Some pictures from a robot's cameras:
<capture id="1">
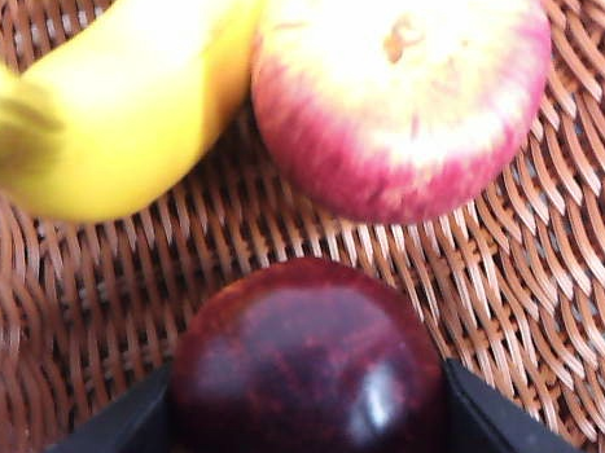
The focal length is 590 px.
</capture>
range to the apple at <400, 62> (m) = 0.123
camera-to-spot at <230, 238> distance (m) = 0.176
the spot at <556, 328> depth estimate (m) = 0.166
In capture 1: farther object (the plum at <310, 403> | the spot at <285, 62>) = spot at <285, 62>
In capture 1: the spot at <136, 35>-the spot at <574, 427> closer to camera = spot at <136, 35>
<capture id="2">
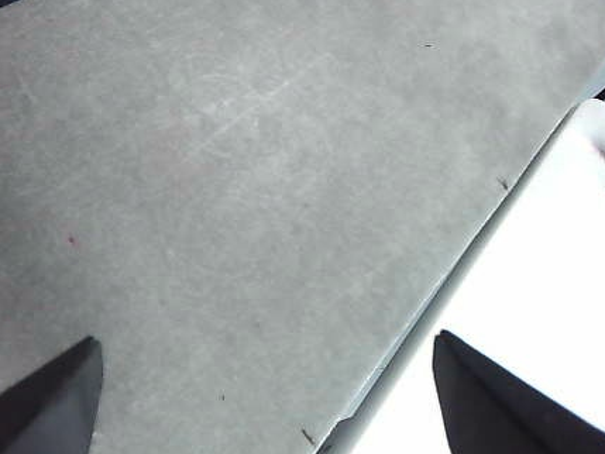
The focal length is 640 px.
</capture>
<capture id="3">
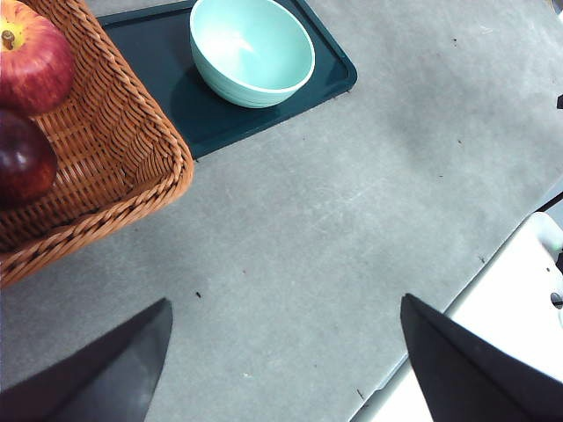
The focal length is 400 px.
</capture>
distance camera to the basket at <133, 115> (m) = 0.301
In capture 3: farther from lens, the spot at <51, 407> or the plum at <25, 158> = plum at <25, 158>
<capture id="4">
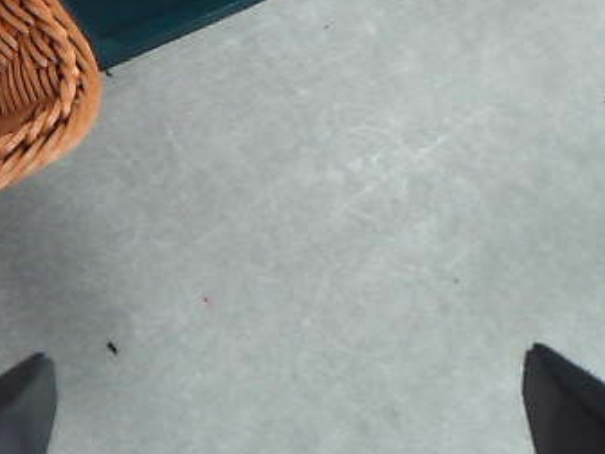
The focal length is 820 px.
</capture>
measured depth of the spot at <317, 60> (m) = 0.409
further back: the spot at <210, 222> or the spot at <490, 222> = spot at <490, 222>
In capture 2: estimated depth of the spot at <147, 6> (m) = 0.337
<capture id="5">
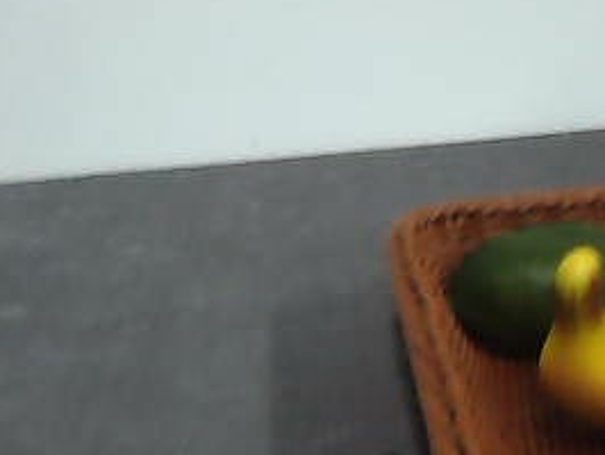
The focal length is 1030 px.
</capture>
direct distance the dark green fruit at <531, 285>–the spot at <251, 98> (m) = 0.345
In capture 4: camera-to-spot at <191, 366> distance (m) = 0.331
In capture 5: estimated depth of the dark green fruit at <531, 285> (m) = 0.425
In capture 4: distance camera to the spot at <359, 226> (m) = 0.384
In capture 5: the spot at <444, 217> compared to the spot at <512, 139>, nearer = spot at <444, 217>
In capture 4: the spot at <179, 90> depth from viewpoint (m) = 0.371
